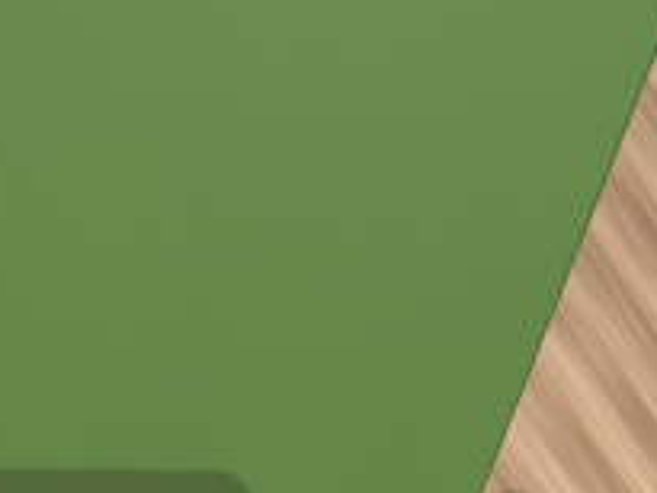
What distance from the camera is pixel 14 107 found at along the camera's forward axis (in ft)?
0.47

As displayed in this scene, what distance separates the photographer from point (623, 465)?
20.1cm

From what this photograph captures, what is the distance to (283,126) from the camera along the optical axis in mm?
147

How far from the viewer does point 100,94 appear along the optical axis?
0.14 m
